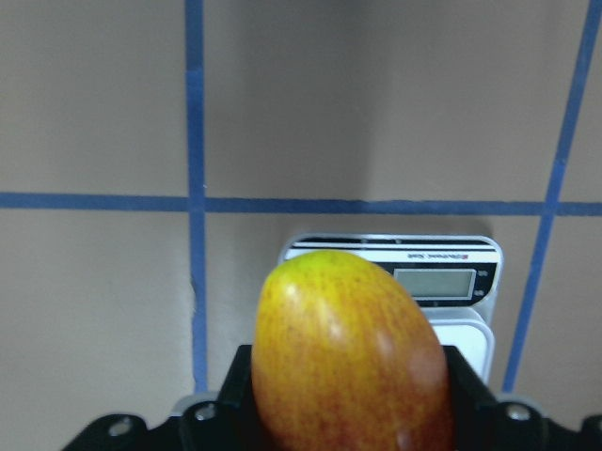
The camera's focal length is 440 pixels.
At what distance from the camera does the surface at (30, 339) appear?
0.284 m
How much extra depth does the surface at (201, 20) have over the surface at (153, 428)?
0.127 m
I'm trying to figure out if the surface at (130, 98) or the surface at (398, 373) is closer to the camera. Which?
the surface at (398, 373)
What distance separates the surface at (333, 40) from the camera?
0.250 m
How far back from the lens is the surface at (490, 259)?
0.281 m
